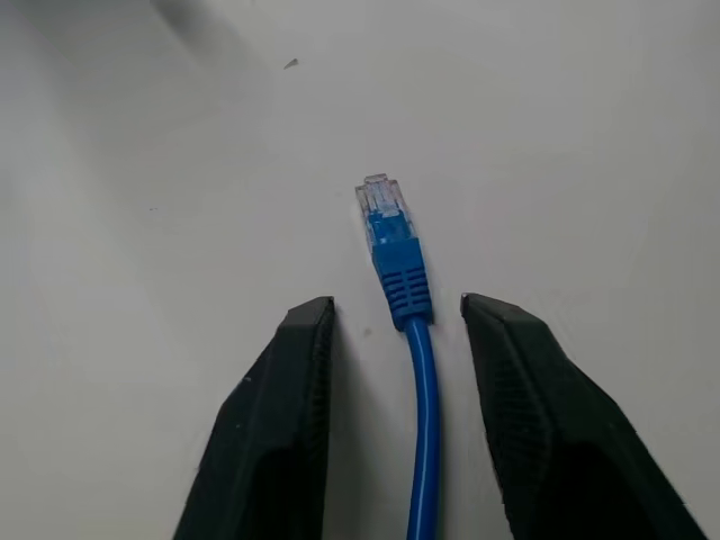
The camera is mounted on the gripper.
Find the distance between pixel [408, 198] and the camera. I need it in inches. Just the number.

5.1

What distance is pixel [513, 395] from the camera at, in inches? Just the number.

2.7

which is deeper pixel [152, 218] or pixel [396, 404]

pixel [152, 218]

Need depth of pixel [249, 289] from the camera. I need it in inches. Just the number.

4.5

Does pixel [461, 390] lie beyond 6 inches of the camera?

nope

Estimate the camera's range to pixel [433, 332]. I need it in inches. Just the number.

4.2

